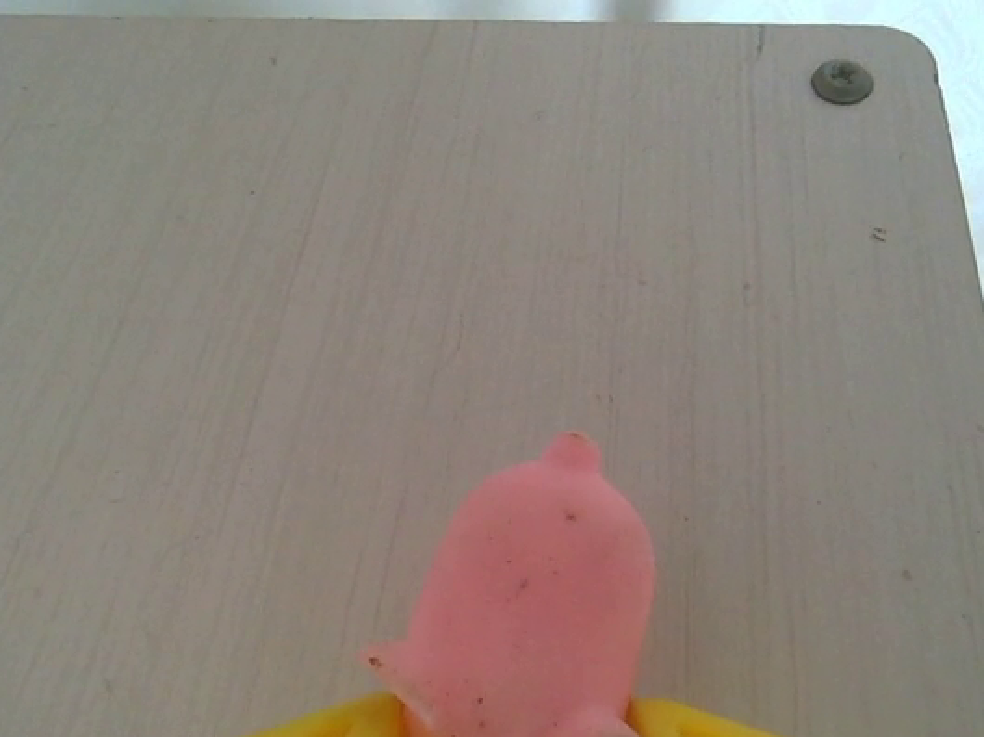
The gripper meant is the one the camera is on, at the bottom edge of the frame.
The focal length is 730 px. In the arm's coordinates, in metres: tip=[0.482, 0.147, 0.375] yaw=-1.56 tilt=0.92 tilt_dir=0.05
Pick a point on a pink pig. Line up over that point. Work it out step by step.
Pink pig: at (522, 687)
Where the gripper would land: (516, 733)
Error right in the image ≈ 0.001 m
Error up in the image ≈ 0.002 m
Image right, in the arm's axes = (cos(yaw), sin(yaw)) = (cos(-1.56), sin(-1.56)) = (0.011, -1.000)
Image up, in the arm's axes = (-sin(yaw), cos(yaw)) = (1.000, 0.011)
Move = error right × image right + error up × image up = 0.001 × (0.011, -1.000) + 0.002 × (1.000, 0.011) = (0.002, -0.001) m
Target = tip + move = (0.482, 0.147) + (0.002, -0.001) = (0.484, 0.146) m
Length of the move = √(0.002² + (-0.001)²) = 0.002 m
Lined up before the move (within 0.02 m)? 0.002 < 0.02, so yes
